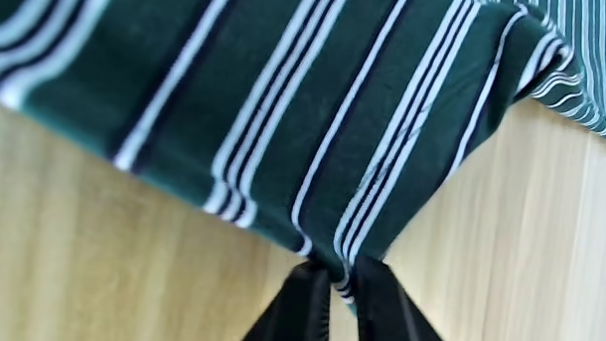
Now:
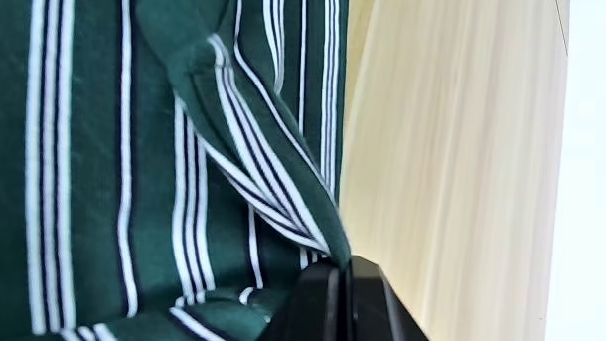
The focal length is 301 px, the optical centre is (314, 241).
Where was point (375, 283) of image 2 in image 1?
on the gripper
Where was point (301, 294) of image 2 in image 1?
on the gripper
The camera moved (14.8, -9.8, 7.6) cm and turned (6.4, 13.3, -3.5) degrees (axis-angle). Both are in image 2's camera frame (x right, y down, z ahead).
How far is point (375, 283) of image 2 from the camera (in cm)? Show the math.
In image 1: it moves with the camera, so can't triangulate
Depth by eye ≈ 7.6 cm
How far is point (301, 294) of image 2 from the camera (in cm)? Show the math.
In image 1: it moves with the camera, so can't triangulate
Depth by eye ≈ 7.2 cm
